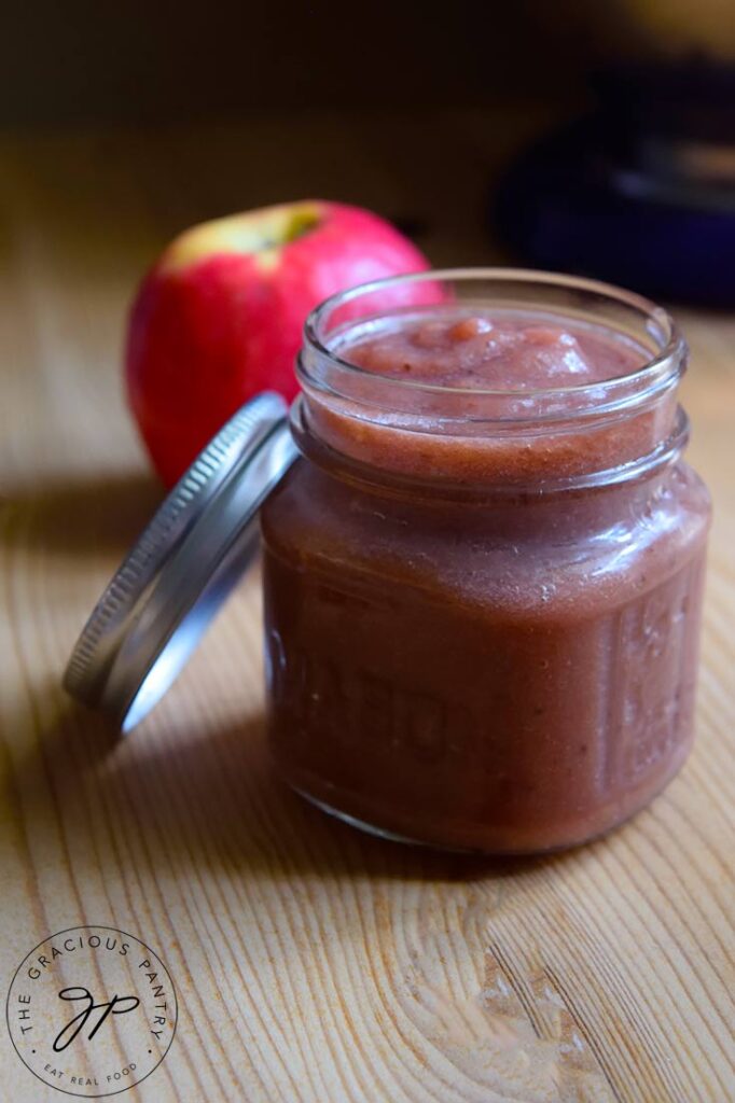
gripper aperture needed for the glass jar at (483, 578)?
Roughly 7.5 cm
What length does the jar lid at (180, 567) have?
Roughly 6.6 cm
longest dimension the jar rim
Roughly 6.7 cm
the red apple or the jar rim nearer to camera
The jar rim
